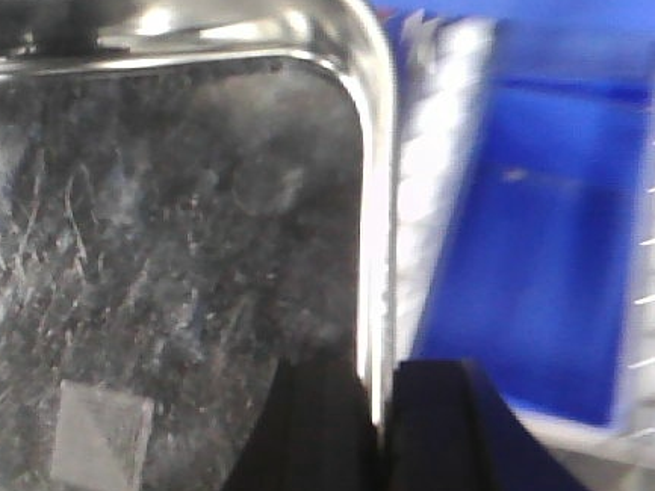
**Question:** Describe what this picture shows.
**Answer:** A close-up shows dark gripper fingers at the shiny rim of a scuffed metal tray or pan, with a blurry blue and white area to the right.

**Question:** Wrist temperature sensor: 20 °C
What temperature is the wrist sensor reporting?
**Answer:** The wrist sensor is reporting 20 °C.

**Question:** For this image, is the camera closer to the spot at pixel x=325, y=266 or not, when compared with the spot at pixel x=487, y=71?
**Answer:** Yep.

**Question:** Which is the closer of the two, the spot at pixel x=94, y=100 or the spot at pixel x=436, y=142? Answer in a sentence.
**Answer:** It looks like the spot at pixel x=94, y=100 is nearer.

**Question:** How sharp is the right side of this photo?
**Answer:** The right side is blurry and out of focus.

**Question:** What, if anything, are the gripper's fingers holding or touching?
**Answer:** The dark fingers appear to be gripping the shiny metal rim.

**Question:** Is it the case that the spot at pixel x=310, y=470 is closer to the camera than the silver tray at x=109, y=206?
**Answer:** Yep.

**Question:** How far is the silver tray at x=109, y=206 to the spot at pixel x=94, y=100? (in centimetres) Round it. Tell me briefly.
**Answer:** Around 3 cm.

